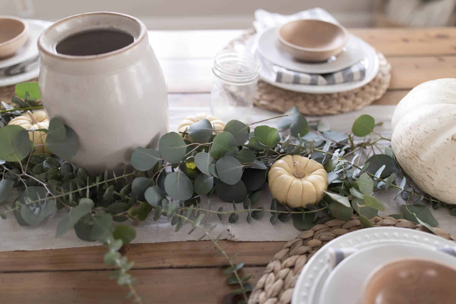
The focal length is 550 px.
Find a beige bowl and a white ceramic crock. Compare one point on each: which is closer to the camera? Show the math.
Beige bowl: pixel (312, 39), depth ≈ 130.1 cm
White ceramic crock: pixel (104, 91), depth ≈ 85.6 cm
Comparison: 85.6 < 130.1
Closer to the camera: white ceramic crock
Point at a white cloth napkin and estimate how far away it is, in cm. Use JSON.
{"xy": [301, 76], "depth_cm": 119.3}
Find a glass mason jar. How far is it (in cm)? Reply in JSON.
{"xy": [234, 85], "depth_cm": 114.4}
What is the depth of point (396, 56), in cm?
137.7
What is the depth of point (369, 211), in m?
0.902
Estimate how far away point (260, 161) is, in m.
0.973
